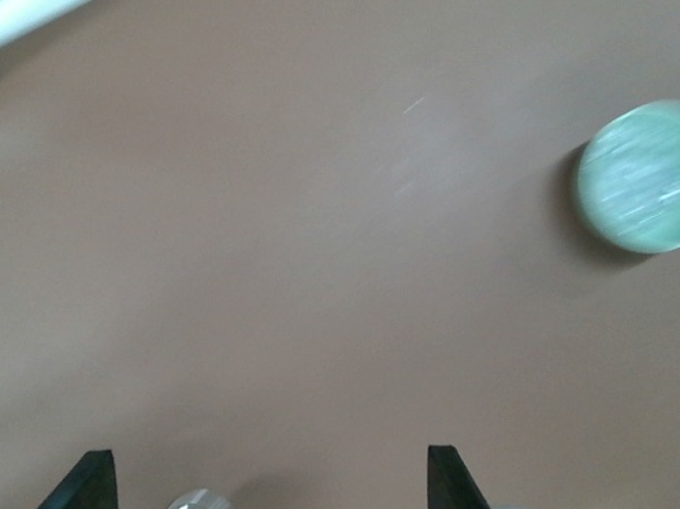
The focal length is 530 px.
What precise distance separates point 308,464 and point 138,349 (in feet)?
0.67

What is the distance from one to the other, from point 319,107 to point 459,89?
144 mm

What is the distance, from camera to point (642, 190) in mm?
527

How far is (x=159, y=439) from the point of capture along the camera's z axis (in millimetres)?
515

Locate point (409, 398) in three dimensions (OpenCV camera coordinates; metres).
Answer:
(0.069, 0.145, 0.532)

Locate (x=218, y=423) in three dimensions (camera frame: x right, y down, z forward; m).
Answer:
(-0.122, 0.169, 0.519)

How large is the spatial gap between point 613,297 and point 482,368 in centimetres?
15.2

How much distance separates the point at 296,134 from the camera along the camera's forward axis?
1.774 feet

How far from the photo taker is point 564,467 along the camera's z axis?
537mm

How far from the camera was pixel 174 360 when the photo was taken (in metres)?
0.52

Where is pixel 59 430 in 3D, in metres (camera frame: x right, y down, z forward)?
(-0.282, 0.177, 0.509)

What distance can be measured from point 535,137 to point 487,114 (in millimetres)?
54

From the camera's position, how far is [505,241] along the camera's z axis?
54.6 cm

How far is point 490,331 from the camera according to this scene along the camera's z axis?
54.0cm

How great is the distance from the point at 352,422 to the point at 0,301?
1.233 ft

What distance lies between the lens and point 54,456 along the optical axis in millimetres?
507

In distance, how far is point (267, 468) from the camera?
1.705 feet

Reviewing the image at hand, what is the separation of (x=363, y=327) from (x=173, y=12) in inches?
14.89

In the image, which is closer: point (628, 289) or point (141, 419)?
point (141, 419)
